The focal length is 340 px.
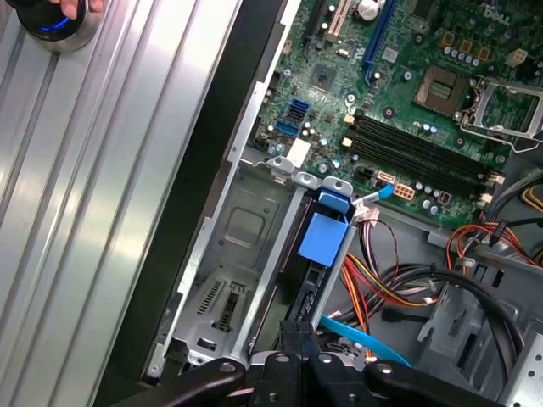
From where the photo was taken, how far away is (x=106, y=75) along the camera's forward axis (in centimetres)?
34.1

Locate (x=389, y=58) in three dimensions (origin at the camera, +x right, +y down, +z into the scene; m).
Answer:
(0.114, -0.145, 0.321)

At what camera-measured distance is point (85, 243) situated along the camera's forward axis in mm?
353

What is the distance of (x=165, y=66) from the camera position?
0.340m

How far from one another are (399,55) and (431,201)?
145 millimetres

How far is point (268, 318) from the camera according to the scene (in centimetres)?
19.8

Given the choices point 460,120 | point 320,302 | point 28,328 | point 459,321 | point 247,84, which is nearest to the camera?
point 247,84

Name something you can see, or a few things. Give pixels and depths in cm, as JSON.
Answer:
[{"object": "green motherboard", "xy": [408, 51], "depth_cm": 32.1}]

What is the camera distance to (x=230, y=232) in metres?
0.348

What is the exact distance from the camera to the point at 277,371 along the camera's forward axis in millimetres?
105

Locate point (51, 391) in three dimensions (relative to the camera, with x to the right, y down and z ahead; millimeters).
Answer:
(-241, 201, 363)

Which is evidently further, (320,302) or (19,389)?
(19,389)

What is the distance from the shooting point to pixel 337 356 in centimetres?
11.6

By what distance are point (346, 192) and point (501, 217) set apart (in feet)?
0.812

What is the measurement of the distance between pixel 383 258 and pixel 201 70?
0.267 metres

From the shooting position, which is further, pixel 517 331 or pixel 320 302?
pixel 517 331

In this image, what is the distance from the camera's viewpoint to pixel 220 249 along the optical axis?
1.142 feet

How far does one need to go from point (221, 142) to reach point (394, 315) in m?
0.277
